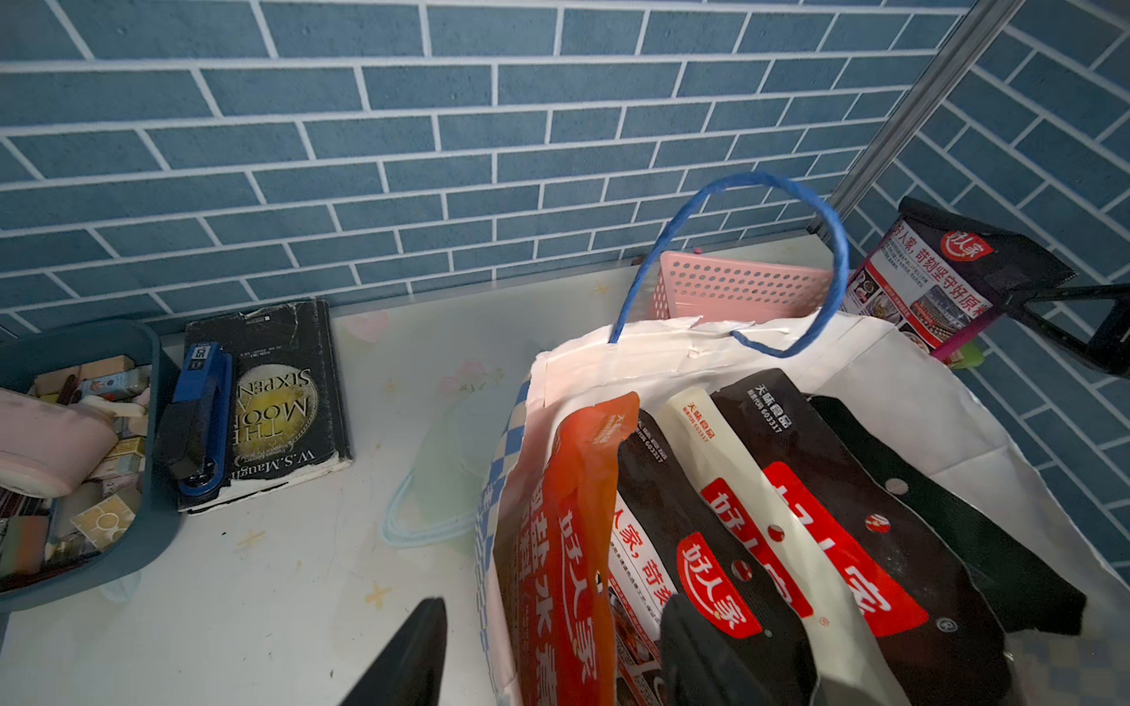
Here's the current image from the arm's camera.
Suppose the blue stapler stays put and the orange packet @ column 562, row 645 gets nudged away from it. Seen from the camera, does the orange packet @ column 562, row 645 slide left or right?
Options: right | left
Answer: right
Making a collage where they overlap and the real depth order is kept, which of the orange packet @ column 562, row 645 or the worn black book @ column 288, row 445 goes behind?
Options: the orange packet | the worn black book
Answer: the worn black book
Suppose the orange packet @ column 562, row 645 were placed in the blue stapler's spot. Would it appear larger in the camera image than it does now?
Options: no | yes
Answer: no
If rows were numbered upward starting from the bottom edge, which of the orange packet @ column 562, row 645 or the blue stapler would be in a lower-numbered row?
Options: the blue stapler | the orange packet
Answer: the orange packet
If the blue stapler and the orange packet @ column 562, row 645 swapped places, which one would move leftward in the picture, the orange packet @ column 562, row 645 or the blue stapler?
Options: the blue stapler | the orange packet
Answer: the orange packet
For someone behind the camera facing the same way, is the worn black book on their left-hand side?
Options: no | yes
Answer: yes
